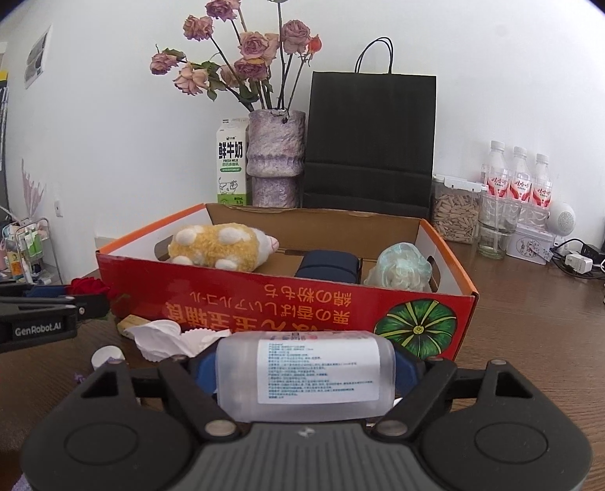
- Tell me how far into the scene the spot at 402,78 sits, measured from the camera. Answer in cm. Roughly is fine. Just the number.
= 47
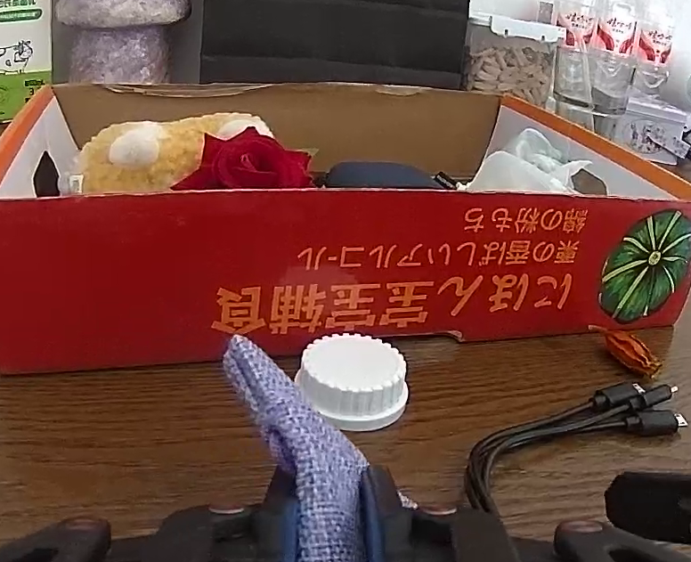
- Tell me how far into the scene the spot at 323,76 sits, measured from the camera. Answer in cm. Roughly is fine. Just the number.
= 62
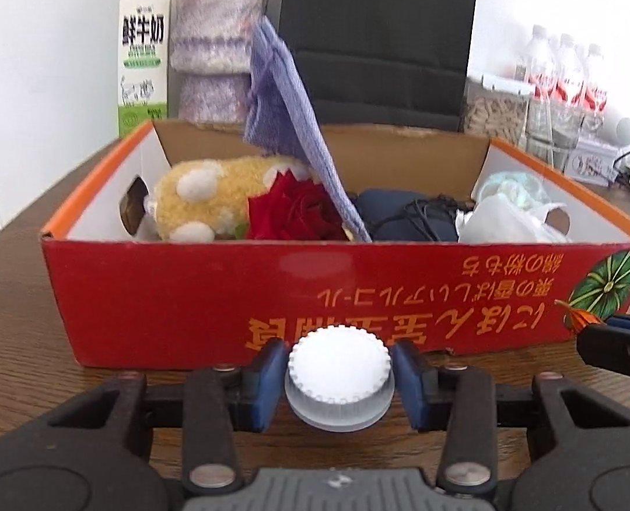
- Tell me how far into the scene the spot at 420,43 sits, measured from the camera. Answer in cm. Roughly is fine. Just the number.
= 51
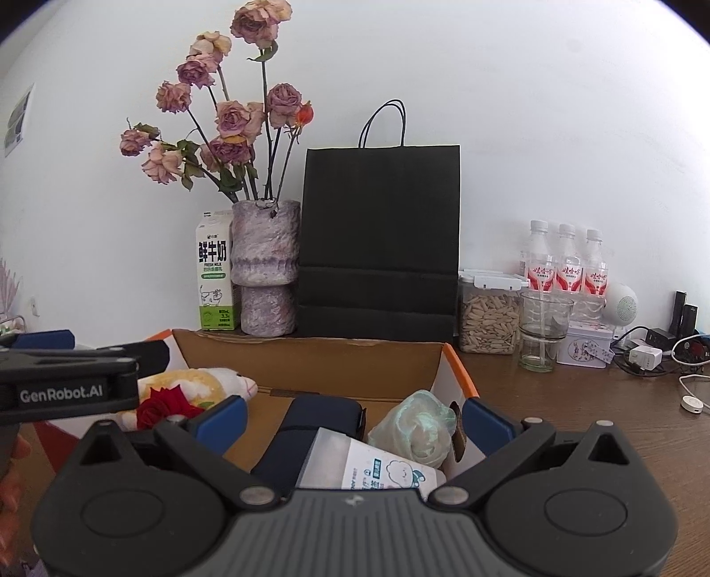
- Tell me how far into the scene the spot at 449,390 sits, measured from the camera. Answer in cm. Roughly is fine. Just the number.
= 29
